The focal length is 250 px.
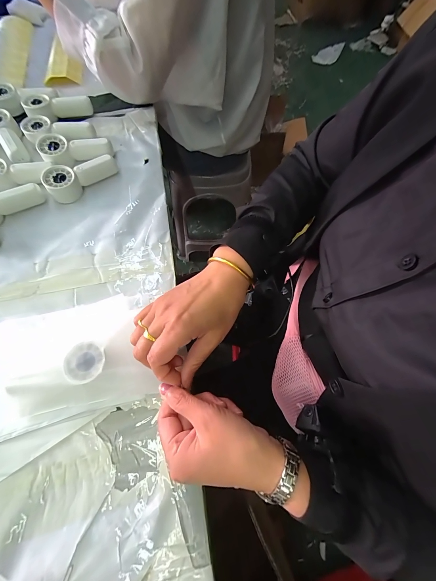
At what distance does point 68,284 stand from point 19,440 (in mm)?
185

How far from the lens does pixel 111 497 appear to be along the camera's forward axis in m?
0.250

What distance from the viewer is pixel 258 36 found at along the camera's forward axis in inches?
18.92

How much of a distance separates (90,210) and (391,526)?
1.658 feet

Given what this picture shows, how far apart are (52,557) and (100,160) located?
0.482m

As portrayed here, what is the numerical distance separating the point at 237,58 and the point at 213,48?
0.065m

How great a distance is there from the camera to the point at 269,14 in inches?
18.84

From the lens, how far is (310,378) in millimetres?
313

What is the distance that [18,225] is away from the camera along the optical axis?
37.7 centimetres

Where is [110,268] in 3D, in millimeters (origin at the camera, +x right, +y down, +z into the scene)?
(-151, -30, 351)

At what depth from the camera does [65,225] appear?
1.251 ft

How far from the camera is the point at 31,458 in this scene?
26.0cm

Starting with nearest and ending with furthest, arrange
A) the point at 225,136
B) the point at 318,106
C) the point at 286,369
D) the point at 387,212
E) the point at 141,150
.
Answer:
the point at 387,212, the point at 286,369, the point at 141,150, the point at 225,136, the point at 318,106

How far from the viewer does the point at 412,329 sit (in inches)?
6.23

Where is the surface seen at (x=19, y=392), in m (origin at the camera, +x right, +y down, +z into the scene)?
(-0.209, 0.107, 0.262)

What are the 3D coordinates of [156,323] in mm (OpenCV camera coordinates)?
(-61, 33, 249)

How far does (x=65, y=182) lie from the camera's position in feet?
1.226

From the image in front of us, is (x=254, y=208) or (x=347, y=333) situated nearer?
(x=347, y=333)

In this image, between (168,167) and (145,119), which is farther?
(168,167)

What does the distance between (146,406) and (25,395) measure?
0.407ft

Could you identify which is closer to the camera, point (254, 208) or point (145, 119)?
point (254, 208)

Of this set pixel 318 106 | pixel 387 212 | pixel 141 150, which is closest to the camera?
pixel 387 212

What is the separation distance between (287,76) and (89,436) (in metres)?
2.264
